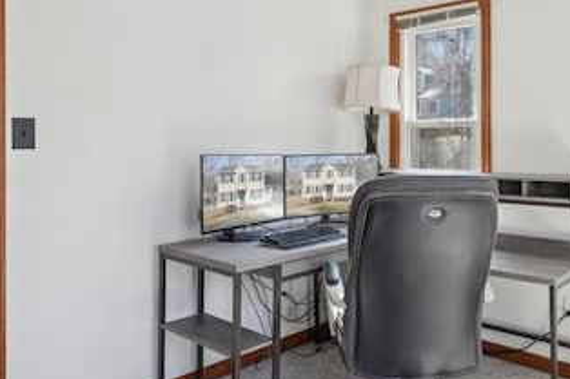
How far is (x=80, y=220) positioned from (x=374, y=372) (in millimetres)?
1371

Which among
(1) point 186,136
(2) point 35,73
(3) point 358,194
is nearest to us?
(3) point 358,194

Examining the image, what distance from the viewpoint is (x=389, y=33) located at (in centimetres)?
350

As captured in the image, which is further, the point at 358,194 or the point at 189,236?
the point at 189,236

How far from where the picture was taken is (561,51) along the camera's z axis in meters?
2.67

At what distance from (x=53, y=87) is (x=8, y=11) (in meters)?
0.32

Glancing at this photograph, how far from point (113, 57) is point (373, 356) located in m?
1.68

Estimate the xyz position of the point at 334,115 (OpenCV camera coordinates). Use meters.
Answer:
(0.34, -0.49, 3.54)

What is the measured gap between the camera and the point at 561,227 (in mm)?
2749

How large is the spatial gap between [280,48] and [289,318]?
1.61 meters

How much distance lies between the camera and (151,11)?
260 centimetres

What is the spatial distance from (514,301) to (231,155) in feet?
5.72

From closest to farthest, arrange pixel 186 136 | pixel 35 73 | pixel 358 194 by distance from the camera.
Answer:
pixel 358 194 → pixel 35 73 → pixel 186 136

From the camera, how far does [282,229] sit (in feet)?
9.37

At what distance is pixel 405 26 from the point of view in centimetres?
342

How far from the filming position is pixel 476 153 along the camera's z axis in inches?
124

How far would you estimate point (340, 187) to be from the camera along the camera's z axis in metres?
3.10

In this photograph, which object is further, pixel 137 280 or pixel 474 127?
pixel 474 127

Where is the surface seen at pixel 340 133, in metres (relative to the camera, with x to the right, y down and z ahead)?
(0.38, -0.38, 3.59)

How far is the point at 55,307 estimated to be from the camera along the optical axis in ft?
7.90

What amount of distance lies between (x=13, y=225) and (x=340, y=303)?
4.29 ft

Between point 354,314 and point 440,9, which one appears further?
point 440,9

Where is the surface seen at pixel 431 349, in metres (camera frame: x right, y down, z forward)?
(0.54, 0.57, 1.98)
